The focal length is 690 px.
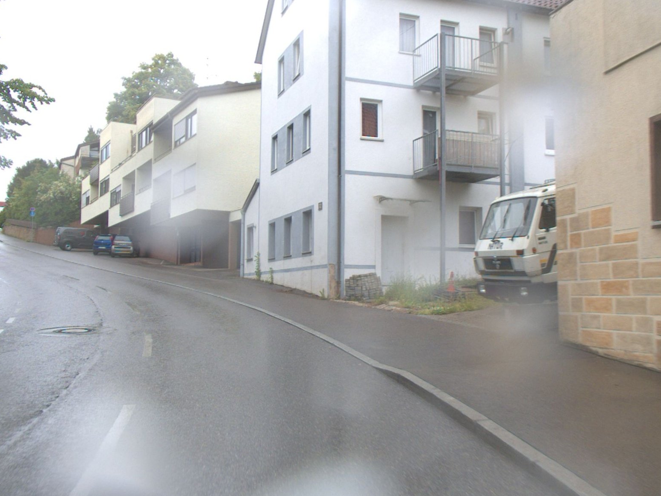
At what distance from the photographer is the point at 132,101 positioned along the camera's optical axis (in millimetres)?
79041

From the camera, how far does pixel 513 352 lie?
9.85 meters

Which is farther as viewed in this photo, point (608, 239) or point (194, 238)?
point (194, 238)

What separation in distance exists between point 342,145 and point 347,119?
75 cm

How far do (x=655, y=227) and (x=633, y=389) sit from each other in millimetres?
1831

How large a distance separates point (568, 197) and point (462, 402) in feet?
14.0

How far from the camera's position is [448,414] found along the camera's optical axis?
639 cm

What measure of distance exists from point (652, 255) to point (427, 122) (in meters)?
13.5

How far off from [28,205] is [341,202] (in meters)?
63.0

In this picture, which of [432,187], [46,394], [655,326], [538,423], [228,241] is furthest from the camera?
[228,241]

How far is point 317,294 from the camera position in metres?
19.9

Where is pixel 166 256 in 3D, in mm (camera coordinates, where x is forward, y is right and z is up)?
(45430, -10788, -551)

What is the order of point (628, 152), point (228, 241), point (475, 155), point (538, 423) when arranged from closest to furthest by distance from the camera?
point (538, 423)
point (628, 152)
point (475, 155)
point (228, 241)

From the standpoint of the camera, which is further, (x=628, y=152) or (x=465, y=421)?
(x=628, y=152)

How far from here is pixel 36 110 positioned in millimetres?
15700

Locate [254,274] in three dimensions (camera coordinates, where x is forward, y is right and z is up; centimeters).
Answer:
(2687, -298, -99)

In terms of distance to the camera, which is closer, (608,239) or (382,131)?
(608,239)

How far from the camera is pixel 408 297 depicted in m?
16.7

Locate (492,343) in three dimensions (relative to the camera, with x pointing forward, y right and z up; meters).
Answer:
(10.93, 2.56, -1.44)

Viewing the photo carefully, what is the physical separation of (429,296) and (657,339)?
1004cm

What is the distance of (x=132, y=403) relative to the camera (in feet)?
23.3

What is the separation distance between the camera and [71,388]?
25.6 feet

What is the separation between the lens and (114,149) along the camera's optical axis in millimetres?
53776
